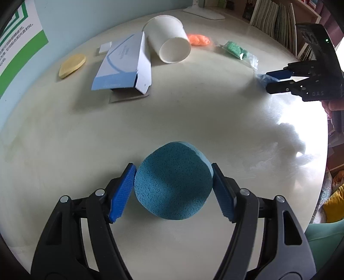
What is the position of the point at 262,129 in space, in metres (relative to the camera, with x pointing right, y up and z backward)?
(0.122, 0.008, -0.150)

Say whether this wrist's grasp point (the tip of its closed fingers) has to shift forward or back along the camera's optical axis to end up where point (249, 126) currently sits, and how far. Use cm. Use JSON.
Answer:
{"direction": "forward", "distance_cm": 2.1}

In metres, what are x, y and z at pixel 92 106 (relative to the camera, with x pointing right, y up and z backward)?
(-0.111, 0.042, -0.159)

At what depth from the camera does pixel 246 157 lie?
0.443 feet

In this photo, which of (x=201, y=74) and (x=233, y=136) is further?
(x=201, y=74)

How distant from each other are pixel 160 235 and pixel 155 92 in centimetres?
16.9

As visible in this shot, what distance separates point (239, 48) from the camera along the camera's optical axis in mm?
213

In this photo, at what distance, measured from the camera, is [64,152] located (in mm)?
131

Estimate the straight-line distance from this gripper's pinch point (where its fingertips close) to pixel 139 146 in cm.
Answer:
4.3

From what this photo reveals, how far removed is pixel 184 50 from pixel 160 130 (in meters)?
0.136

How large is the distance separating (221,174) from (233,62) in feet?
0.724

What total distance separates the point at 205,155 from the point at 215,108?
0.063 m

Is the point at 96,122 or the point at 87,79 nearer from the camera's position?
the point at 96,122

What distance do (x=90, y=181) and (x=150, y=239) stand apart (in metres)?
0.089

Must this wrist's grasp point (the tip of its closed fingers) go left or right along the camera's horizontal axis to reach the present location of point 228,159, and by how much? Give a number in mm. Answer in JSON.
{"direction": "right", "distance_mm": 61}

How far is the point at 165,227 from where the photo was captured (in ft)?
0.352

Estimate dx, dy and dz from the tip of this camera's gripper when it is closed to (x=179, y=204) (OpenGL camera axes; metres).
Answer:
(0.006, -0.013, 0.045)

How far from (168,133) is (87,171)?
0.103 meters

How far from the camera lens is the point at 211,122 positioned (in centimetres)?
15.1

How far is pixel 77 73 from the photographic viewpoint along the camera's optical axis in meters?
0.192

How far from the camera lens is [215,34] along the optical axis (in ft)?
0.851

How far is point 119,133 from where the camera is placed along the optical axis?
14.3cm

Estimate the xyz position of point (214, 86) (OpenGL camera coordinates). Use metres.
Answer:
(0.061, 0.071, -0.176)

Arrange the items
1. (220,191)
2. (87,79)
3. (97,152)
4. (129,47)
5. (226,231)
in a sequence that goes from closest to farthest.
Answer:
(220,191) < (226,231) < (97,152) < (129,47) < (87,79)

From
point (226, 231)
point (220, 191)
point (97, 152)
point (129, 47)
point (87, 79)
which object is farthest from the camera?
point (87, 79)

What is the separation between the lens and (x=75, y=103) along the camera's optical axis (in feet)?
0.532
